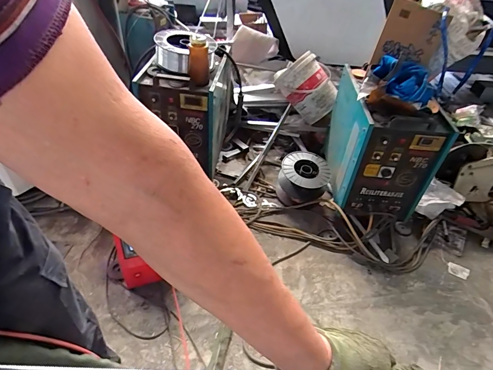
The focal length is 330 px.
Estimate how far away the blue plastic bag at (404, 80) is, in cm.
127.5
